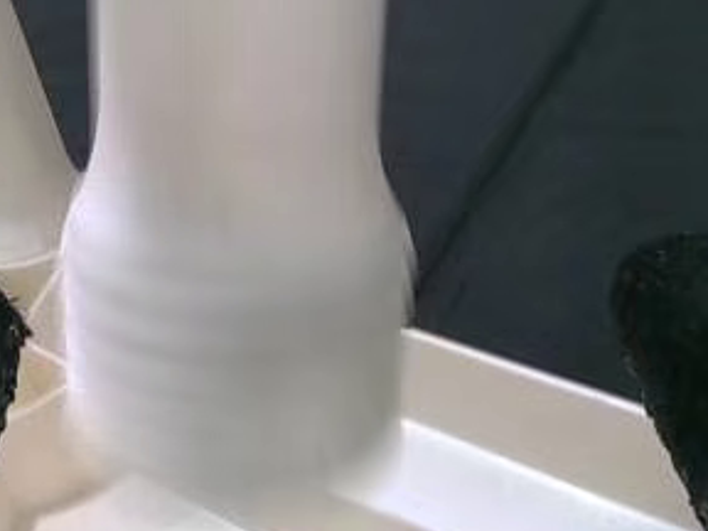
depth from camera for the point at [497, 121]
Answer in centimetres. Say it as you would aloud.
Thirty-nine centimetres
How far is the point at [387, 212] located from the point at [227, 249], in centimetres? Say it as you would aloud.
Two centimetres
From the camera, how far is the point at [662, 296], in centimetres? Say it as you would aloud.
Nine centimetres
